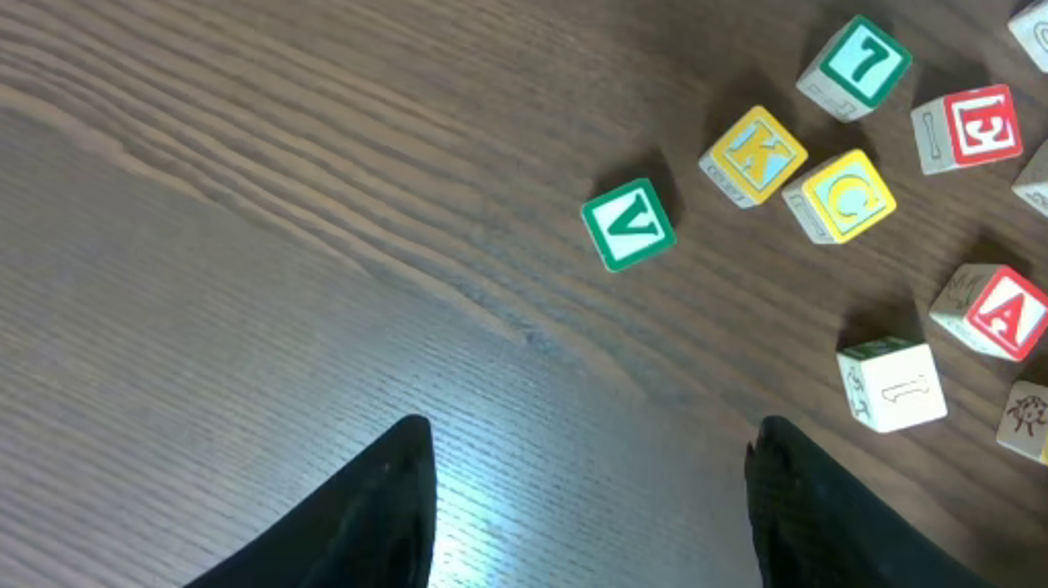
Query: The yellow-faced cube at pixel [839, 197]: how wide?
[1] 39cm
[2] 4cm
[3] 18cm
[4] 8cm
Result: [2] 4cm
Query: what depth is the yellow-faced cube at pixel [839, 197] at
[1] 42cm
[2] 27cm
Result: [2] 27cm
